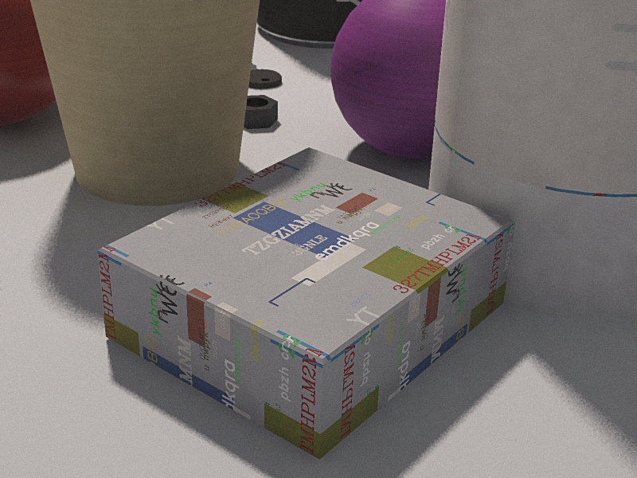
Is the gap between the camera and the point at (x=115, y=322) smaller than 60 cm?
Yes
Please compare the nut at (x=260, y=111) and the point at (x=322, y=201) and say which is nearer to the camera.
The point at (x=322, y=201) sits closer.
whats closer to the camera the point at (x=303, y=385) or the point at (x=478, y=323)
Closer: the point at (x=303, y=385)
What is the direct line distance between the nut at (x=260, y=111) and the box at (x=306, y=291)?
Roughly 17.1 cm.
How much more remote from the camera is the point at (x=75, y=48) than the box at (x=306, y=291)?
My estimate is 6.8 cm.
